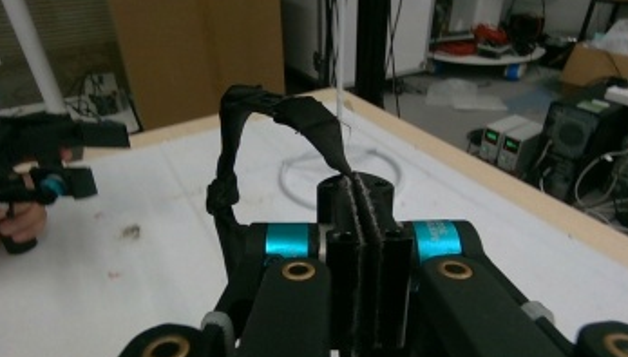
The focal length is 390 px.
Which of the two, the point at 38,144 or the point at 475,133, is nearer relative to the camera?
the point at 38,144

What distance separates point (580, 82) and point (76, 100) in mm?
2855

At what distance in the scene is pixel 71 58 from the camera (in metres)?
2.064

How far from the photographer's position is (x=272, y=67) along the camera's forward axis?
2068 mm

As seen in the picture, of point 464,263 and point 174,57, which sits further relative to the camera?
point 174,57

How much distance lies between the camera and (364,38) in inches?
53.14

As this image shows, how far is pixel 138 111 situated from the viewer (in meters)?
1.841

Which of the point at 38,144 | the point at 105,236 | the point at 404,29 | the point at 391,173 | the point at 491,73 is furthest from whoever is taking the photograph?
the point at 491,73

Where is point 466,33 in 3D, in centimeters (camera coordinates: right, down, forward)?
(111.1, -105.7, 291.2)

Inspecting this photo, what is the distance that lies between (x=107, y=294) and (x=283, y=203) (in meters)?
0.179

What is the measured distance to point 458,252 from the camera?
3.23 inches

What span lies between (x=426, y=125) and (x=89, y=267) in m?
2.038

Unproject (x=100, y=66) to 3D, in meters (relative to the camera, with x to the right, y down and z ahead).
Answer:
(-1.165, -0.612, 2.150)

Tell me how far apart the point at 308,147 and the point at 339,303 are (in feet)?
1.424

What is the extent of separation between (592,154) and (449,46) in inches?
67.97

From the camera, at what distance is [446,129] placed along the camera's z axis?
2.130 meters

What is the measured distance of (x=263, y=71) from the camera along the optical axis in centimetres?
205.1

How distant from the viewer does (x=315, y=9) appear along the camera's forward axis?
2.221 m

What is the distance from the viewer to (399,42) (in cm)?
244.2

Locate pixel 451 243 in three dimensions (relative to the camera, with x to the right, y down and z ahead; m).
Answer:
(0.029, 0.014, 0.083)

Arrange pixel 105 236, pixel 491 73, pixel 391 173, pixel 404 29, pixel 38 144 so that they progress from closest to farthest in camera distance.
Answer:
pixel 38 144 < pixel 105 236 < pixel 391 173 < pixel 404 29 < pixel 491 73

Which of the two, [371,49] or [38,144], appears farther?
[371,49]
